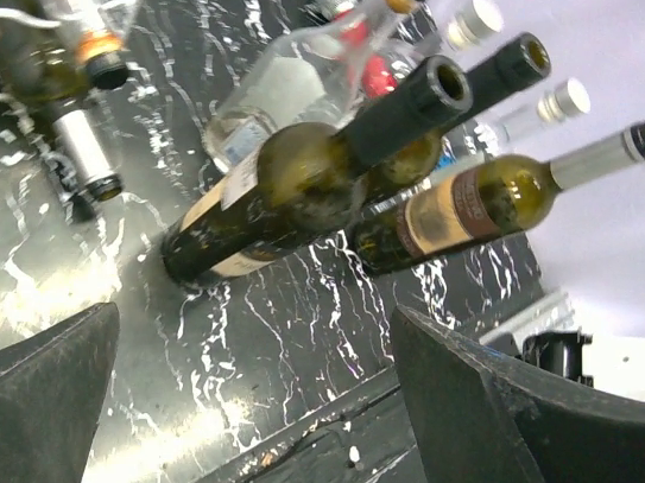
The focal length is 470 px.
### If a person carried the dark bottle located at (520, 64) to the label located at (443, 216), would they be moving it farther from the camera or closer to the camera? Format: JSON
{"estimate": "farther"}

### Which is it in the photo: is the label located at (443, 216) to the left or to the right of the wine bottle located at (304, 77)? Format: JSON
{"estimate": "right"}

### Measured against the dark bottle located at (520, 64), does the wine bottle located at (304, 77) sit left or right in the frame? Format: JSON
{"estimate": "left"}

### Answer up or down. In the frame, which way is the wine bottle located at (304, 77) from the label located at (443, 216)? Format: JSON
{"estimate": "up"}

